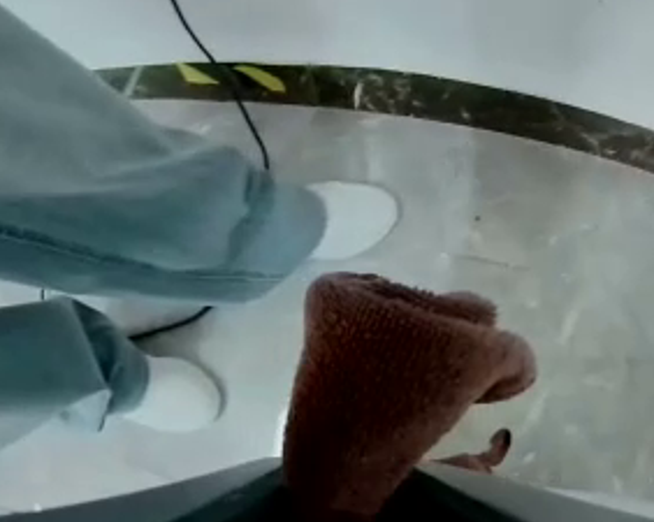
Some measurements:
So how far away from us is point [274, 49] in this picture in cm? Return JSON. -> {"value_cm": 43.7}
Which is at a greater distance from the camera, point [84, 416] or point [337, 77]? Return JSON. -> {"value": "point [337, 77]"}
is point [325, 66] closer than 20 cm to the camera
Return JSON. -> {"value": false}
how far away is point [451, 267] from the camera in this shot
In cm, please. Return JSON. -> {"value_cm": 44.6}
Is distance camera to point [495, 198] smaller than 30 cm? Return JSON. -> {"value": false}
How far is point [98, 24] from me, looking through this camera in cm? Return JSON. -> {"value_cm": 42.6}
